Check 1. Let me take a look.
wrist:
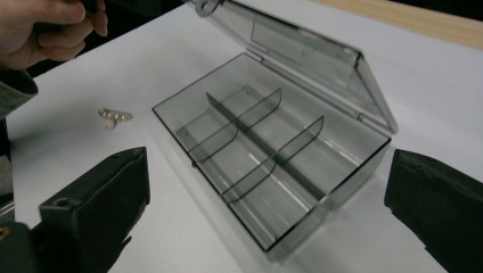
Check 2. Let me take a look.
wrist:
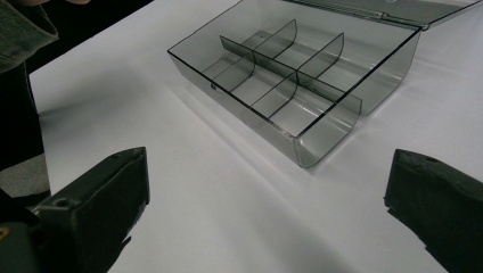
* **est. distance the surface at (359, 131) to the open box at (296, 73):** 2.7 inches
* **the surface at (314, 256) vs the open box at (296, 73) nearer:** the surface at (314, 256)
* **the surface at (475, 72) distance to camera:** 7.2 inches
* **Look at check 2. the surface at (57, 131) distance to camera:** 12.3 inches
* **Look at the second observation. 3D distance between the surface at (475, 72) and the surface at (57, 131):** 16.9 inches
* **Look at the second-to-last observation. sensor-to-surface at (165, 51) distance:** 16.4 inches
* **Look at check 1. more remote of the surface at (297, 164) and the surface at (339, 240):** the surface at (297, 164)
